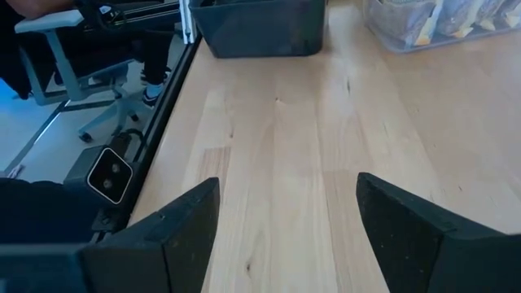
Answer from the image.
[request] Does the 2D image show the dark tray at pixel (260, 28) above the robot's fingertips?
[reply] Yes
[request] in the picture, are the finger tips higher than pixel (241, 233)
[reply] Yes
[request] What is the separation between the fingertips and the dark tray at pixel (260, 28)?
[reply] Approximately 31.3 cm
